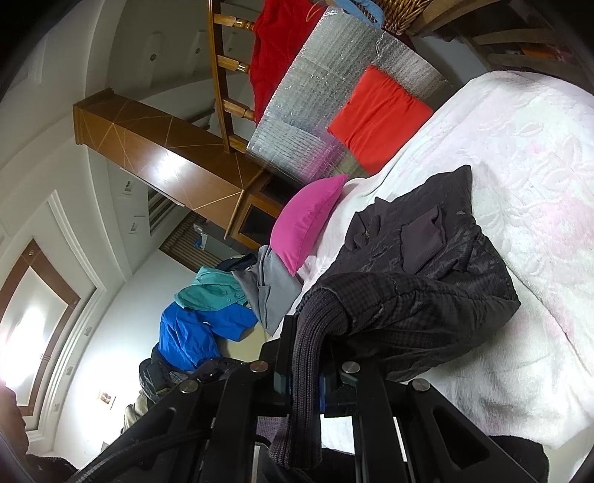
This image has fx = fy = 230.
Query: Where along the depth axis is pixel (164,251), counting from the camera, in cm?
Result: 379.9 centimeters.
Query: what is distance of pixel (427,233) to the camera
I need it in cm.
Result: 30.2 centimeters.
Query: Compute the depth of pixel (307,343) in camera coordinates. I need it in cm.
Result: 8.9 centimeters.
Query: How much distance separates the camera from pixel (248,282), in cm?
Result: 107.1 centimeters.
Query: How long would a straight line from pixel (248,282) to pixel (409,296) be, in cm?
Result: 101.0 centimeters.
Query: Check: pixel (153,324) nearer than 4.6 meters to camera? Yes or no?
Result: Yes.
